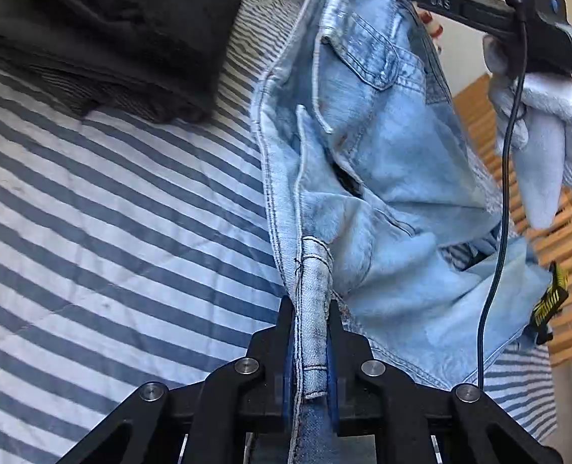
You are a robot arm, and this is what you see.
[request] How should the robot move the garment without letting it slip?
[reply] Grip firmly and lift slowly
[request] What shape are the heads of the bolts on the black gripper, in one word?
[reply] Round
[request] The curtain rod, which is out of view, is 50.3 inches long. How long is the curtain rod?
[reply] 50.3 inches
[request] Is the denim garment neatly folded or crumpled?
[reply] Crumpled
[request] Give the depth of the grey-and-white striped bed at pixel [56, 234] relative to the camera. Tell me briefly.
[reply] Somewhere near 135 mm.
